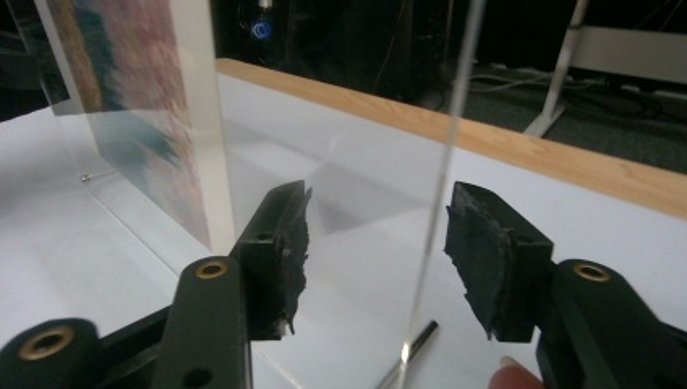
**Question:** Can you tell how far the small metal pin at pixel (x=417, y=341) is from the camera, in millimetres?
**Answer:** 187 millimetres

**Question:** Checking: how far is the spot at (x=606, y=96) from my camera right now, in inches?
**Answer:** 65.2 inches

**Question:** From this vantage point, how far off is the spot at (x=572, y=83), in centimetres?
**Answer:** 178.7 centimetres

